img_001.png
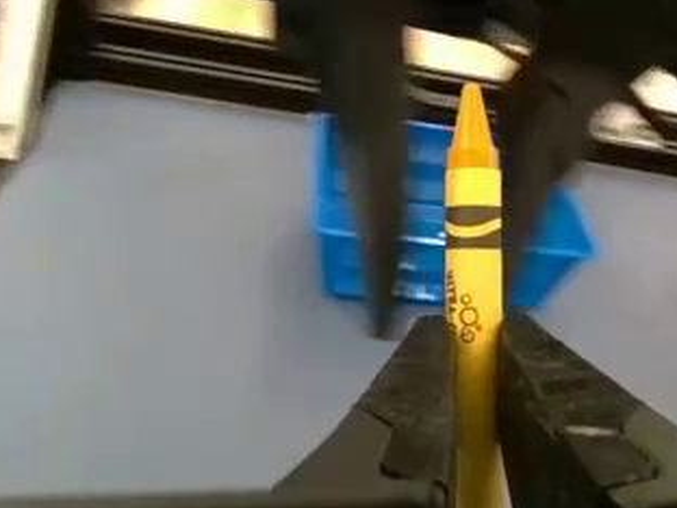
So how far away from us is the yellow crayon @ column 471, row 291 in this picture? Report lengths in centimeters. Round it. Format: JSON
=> {"value_cm": 11}
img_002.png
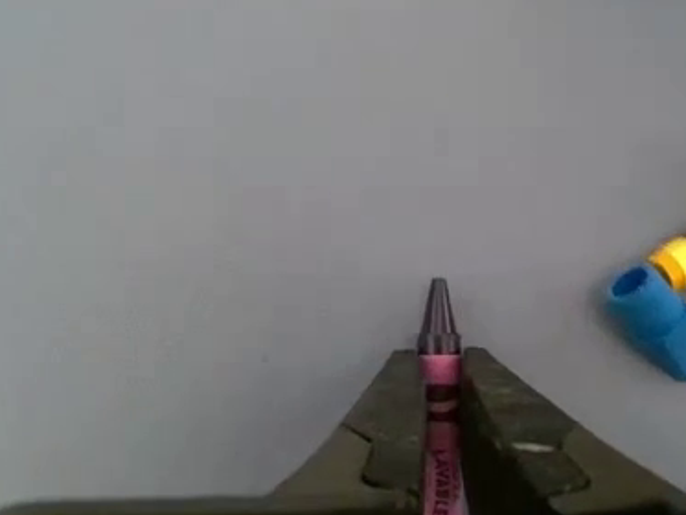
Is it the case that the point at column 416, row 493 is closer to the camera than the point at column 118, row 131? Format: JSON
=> {"value": true}
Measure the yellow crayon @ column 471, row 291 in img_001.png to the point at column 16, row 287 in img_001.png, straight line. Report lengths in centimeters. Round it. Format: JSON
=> {"value_cm": 33}
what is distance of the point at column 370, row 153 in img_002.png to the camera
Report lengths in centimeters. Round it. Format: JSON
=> {"value_cm": 12}
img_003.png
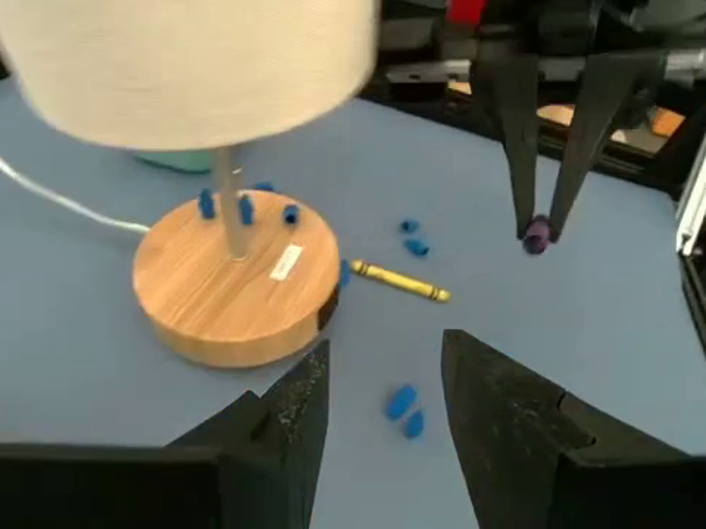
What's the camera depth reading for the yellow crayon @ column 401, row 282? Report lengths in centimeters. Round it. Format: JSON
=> {"value_cm": 39}
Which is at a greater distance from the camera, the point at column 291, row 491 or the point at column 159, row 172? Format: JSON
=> {"value": "point at column 159, row 172"}
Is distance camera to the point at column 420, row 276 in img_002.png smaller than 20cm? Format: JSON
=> {"value": true}
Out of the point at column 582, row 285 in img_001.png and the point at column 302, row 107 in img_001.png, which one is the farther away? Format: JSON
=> {"value": "point at column 302, row 107 in img_001.png"}
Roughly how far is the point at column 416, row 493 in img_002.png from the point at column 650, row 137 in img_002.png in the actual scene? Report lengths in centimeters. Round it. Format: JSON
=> {"value_cm": 9}
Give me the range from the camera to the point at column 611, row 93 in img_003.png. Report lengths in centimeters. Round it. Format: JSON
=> {"value_cm": 20}
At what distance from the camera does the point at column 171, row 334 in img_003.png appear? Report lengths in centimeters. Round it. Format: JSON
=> {"value_cm": 29}
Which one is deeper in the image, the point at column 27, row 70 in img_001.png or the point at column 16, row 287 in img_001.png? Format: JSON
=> {"value": "point at column 27, row 70 in img_001.png"}
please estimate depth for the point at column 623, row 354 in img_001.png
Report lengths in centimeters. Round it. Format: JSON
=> {"value_cm": 39}
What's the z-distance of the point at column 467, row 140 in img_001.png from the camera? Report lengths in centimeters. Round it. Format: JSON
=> {"value_cm": 11}
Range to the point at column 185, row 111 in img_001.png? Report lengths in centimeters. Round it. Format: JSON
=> {"value_cm": 52}
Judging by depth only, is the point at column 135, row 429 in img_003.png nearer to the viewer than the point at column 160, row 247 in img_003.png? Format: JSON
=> {"value": true}
